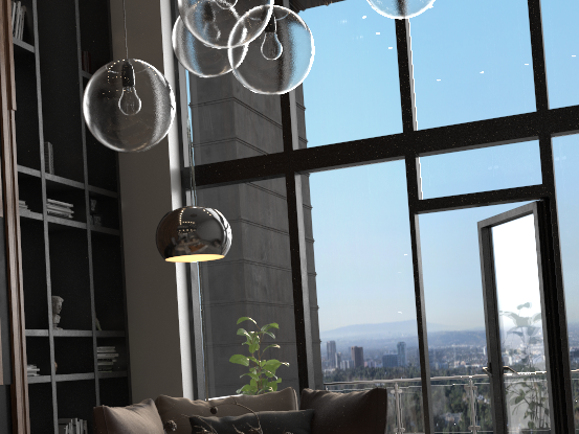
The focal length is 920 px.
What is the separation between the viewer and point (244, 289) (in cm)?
665

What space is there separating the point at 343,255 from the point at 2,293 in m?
2.41

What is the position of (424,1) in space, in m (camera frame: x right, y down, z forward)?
(0.38, -0.61, 2.72)

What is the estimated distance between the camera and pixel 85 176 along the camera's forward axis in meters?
6.37

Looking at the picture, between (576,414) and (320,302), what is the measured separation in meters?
1.83

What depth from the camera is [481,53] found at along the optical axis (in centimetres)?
628

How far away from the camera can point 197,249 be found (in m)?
3.70

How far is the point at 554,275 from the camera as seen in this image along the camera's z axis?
233 inches

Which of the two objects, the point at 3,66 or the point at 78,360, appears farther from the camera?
the point at 78,360

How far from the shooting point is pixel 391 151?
6.29 m

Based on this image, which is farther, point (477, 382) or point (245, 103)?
point (477, 382)

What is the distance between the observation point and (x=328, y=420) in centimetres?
445

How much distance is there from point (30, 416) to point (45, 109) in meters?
2.21

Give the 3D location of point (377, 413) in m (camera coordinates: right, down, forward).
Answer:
(0.41, 0.92, 4.24)

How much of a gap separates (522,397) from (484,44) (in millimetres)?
2381

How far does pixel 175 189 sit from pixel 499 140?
230cm

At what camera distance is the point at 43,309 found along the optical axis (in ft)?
18.9

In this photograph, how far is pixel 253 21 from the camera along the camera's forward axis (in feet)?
7.45

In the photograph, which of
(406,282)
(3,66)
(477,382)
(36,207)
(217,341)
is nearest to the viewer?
(3,66)

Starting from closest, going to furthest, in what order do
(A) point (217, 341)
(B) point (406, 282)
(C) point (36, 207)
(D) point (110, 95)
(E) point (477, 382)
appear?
(D) point (110, 95)
(C) point (36, 207)
(B) point (406, 282)
(A) point (217, 341)
(E) point (477, 382)

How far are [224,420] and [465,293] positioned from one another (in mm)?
19599

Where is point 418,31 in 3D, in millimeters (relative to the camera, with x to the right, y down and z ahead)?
(866, -1243, 6445)

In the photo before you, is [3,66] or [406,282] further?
[406,282]
